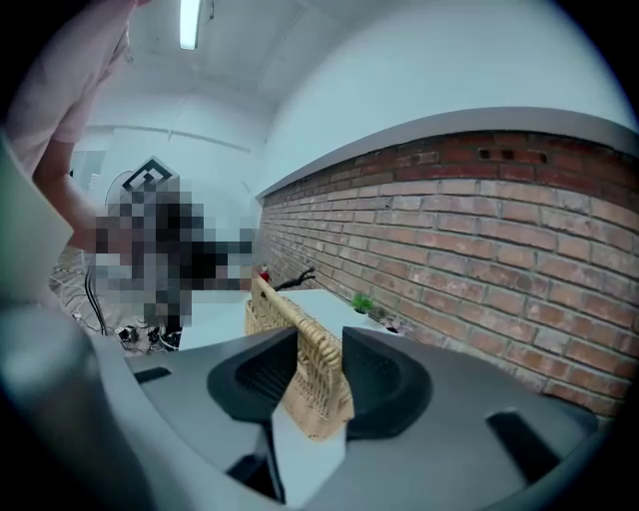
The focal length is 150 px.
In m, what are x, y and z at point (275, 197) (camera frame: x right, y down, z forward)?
(-0.515, -0.665, 1.647)

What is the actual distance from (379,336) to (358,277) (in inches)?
21.68

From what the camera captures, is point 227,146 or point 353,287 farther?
point 227,146

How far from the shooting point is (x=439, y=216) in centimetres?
38.1

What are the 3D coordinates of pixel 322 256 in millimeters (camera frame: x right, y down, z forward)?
(20, 16, 826)

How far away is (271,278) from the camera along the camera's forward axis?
1458mm

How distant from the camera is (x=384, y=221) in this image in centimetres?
54.0

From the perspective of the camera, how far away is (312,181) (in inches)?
39.73

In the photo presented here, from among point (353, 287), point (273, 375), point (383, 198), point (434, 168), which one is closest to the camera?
point (273, 375)

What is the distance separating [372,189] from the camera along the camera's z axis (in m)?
0.595

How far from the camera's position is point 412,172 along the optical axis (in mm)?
452

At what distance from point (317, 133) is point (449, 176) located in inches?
29.43

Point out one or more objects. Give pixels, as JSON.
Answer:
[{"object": "woven straw lid", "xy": [318, 384]}]

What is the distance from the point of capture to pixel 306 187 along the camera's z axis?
41.91 inches

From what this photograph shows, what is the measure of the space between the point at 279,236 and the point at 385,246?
3.531 ft

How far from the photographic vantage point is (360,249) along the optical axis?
2.044 feet

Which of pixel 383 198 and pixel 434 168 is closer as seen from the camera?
pixel 434 168

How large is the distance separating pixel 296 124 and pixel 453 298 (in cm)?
155.6
